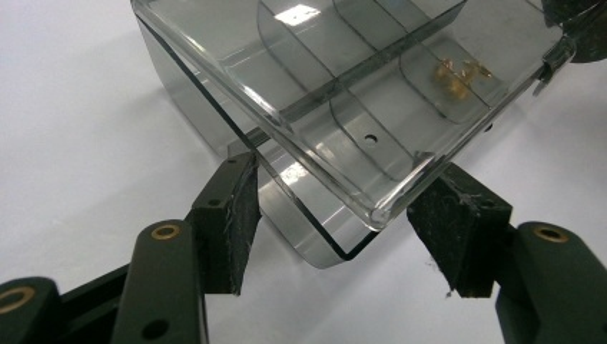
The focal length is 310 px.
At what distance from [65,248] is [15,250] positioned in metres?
0.017

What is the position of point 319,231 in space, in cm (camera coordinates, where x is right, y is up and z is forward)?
(0.5, -1.8, 9.4)

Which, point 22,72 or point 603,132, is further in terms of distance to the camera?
point 603,132

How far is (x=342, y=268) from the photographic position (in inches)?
5.39

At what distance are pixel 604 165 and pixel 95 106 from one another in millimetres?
295

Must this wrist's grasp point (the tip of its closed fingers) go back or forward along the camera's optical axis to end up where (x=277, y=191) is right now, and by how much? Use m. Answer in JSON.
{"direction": "back", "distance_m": 0.021}

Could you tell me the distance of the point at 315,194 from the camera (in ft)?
0.481

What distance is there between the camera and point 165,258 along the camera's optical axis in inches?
2.40

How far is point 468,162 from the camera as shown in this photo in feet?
0.575

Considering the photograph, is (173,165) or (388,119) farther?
(388,119)

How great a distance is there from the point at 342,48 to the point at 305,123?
67 millimetres

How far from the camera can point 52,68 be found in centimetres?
15.1

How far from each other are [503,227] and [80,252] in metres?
0.143

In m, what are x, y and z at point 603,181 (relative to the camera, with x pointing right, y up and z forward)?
(0.184, -0.006, 0.190)

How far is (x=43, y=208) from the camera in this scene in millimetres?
125

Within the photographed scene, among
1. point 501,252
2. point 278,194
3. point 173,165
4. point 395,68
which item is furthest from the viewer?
point 395,68

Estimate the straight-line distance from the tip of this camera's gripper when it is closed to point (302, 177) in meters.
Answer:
0.038

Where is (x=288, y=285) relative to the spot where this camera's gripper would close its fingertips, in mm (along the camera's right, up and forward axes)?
(-16, -45, 18)

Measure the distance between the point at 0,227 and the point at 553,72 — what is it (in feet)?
0.811

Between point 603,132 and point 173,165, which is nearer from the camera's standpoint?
point 173,165

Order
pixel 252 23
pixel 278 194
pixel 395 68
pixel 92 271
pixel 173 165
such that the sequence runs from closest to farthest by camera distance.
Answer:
pixel 278 194
pixel 92 271
pixel 173 165
pixel 252 23
pixel 395 68

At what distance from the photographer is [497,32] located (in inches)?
7.33

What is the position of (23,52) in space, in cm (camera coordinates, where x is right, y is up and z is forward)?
(-13.8, 5.9, 15.2)

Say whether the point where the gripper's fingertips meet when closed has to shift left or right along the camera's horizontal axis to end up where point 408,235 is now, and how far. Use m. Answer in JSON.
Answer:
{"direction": "right", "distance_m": 0.041}

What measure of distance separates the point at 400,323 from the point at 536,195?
0.370 ft

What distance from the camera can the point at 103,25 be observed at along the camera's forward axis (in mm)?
167

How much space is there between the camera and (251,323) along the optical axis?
0.121 metres
